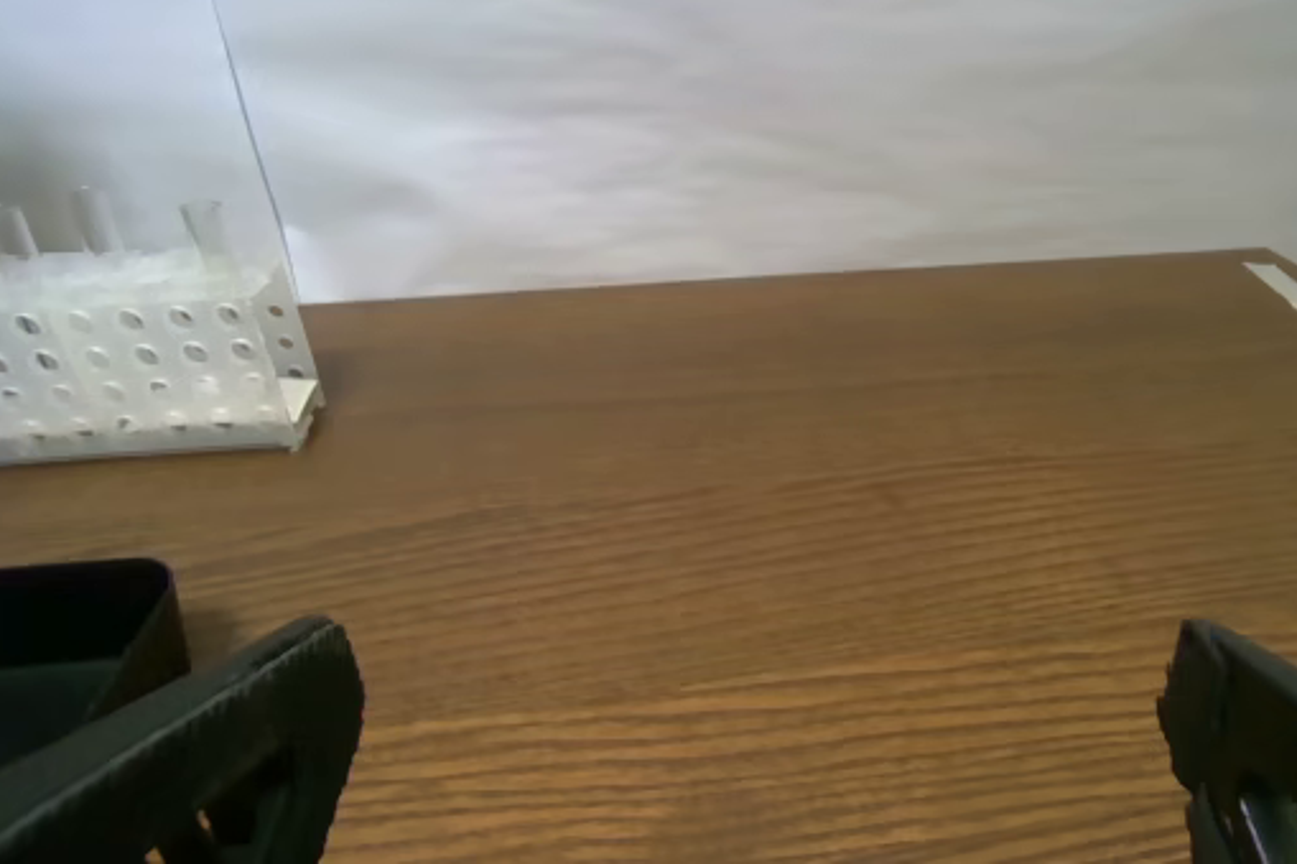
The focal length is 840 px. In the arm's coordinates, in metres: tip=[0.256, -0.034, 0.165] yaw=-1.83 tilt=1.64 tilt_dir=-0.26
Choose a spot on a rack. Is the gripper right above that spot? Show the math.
Rack: pixel (110, 342)
Where the gripper would land: below the picture
Offset right in the picture ≈ -0.333 m
Offset up in the picture ≈ 0.268 m
Picture right, in the arm's axes = (cos(yaw), sin(yaw)) = (cos(-1.83), sin(-1.83)) = (-0.256, -0.967)
Picture up, in the arm's axes = (-sin(yaw), cos(yaw)) = (0.967, -0.256)
Move = offset right * picture right + offset up * picture up = -0.333 * (-0.256, -0.967) + 0.268 * (0.967, -0.256) = (0.344, 0.253) m
New position = tip + move = (0.256, -0.034) + (0.344, 0.253) = (0.600, 0.219) m
Length of the move = sqrt(0.344^2 + 0.253^2) = 0.427 m
Lined up (within 0.02 m)? 0.427 >= 0.02, so no
